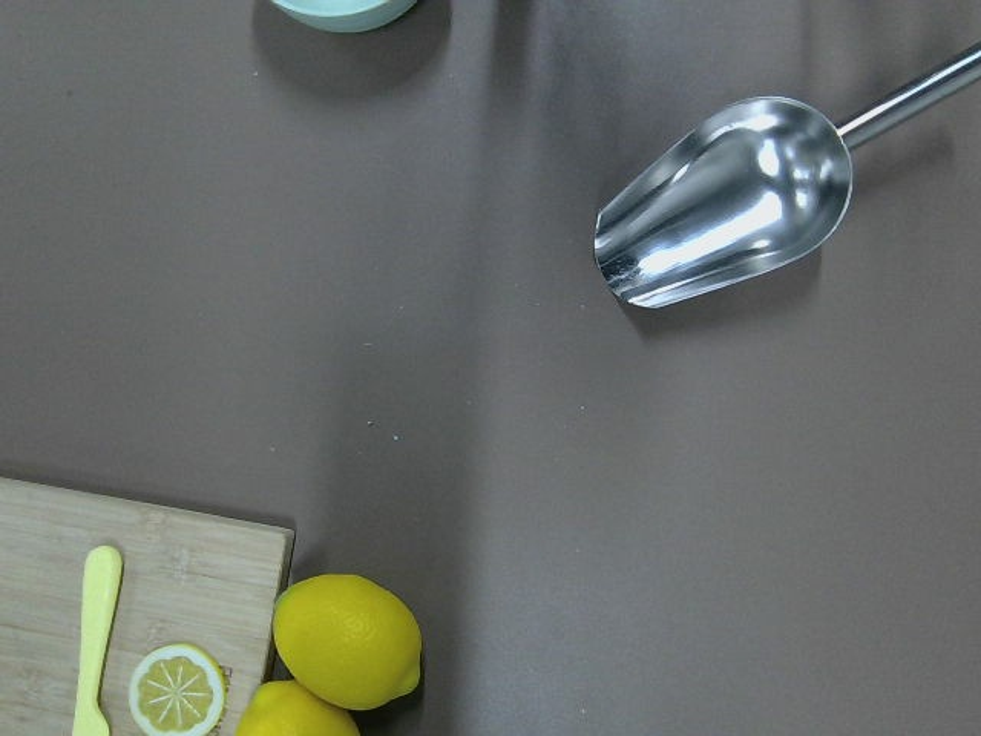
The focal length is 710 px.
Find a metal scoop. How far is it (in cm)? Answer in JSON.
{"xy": [751, 190], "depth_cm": 41.5}
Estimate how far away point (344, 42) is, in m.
0.47
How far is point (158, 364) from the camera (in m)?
0.46
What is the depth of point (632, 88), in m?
0.45
